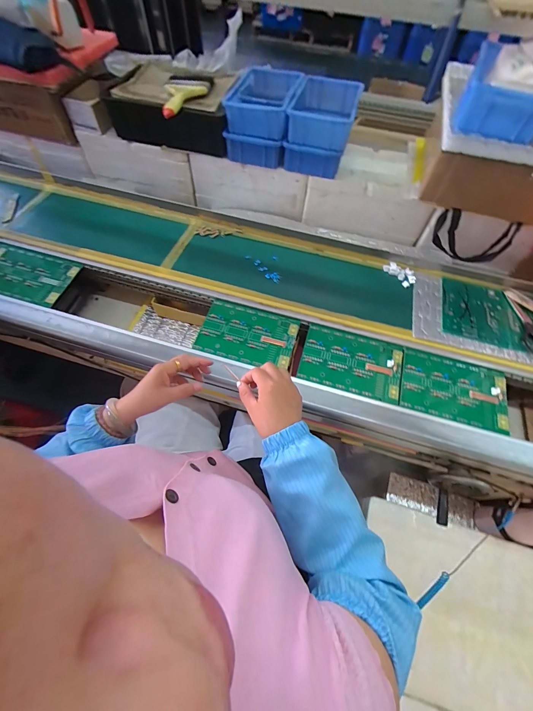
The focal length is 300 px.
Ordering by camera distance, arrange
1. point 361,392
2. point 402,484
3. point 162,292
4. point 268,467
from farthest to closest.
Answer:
point 402,484
point 162,292
point 361,392
point 268,467

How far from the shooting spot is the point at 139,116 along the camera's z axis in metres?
0.69

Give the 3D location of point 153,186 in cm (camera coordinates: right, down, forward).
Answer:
(-31.5, -47.1, 84.2)

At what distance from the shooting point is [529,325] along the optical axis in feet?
1.89

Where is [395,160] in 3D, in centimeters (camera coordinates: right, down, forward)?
(31.3, -47.2, 73.3)

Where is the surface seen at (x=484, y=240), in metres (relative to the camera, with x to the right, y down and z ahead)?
(0.477, -0.251, 0.662)

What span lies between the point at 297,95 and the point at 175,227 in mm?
383

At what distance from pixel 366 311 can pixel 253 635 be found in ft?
1.76

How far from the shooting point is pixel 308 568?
1.170 ft

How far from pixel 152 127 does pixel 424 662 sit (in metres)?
1.20

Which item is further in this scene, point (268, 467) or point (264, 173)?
point (264, 173)

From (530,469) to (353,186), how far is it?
0.64 meters

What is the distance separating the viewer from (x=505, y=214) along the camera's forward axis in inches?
23.91

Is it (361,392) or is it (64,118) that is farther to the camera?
(64,118)

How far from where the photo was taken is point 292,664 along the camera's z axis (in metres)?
0.19

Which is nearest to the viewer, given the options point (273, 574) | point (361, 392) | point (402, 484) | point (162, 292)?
point (273, 574)

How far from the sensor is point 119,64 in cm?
93.1

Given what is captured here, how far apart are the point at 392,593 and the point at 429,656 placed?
0.37 meters

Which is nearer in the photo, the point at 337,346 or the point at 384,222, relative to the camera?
the point at 337,346

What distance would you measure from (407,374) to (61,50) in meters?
1.06

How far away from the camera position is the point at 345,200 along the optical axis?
0.72 m

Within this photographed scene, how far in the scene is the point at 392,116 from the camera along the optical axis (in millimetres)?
1080

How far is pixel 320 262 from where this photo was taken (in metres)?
0.66
